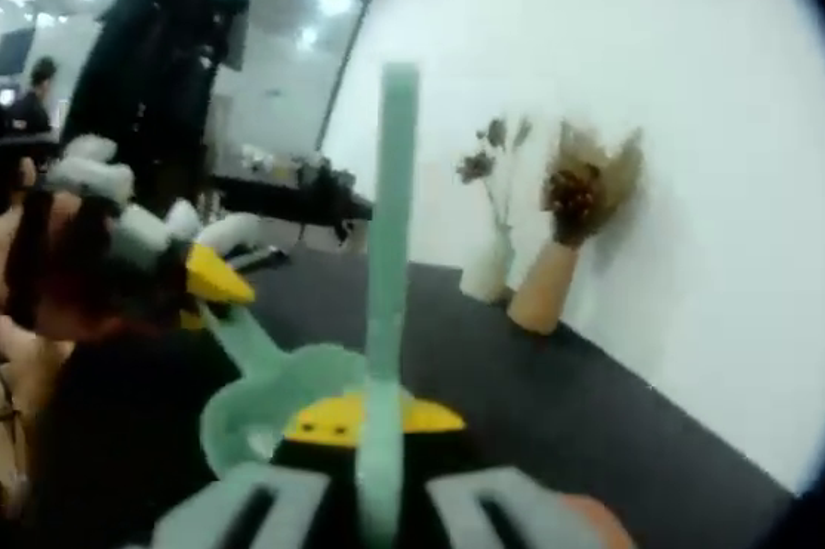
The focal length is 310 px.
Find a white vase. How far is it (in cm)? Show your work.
Location: (488, 267)
Opposite edges: (470, 257), (508, 267)
Apparent size = √((508 - 470)² + (267 - 257)²) = 39 px
Actual size ≈ 6.8 cm
Depth = focal length × actual size / apparent size = 310 × 6.8 / 39 = 54.1 cm
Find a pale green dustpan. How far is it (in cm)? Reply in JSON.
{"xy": [243, 422], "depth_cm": 13.7}
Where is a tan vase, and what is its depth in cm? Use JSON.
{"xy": [536, 307], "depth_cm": 42.5}
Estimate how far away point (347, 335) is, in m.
0.301
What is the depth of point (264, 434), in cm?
14.4
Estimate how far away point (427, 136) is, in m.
1.037
